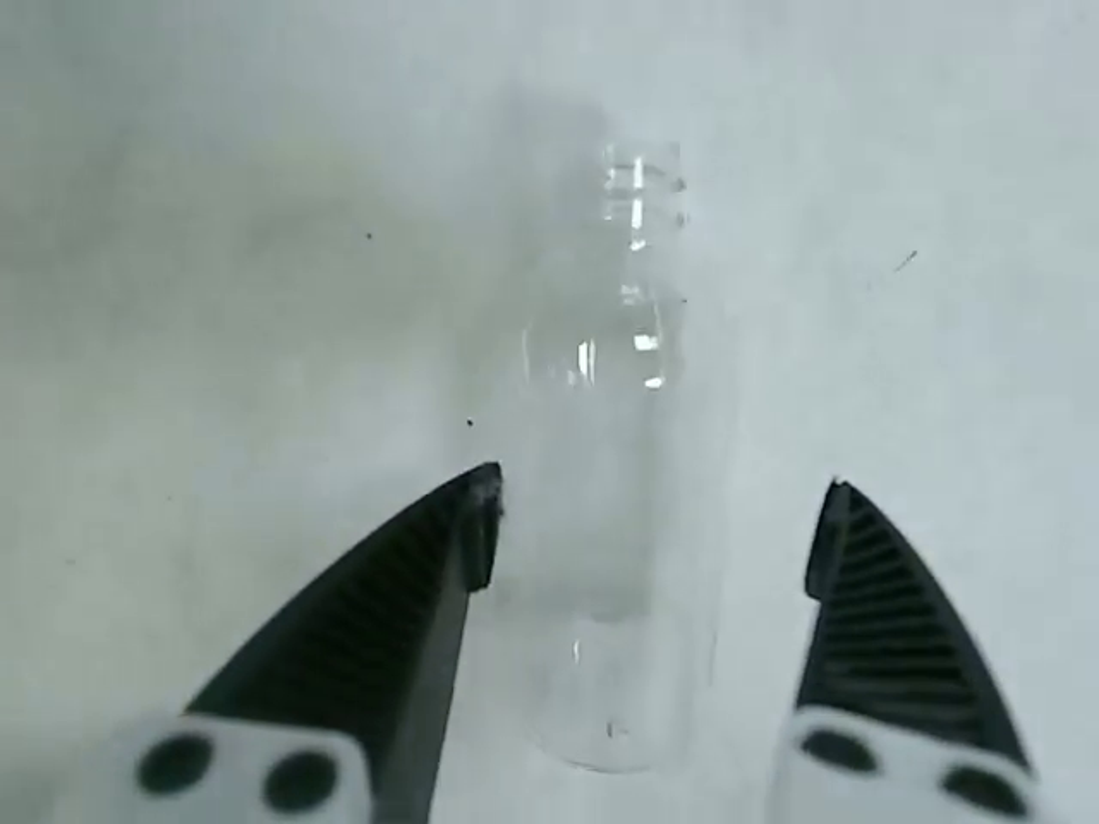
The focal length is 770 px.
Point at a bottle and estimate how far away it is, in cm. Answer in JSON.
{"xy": [612, 651], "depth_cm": 18.4}
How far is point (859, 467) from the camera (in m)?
0.17
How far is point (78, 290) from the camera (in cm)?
15.5
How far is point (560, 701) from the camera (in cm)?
19.0
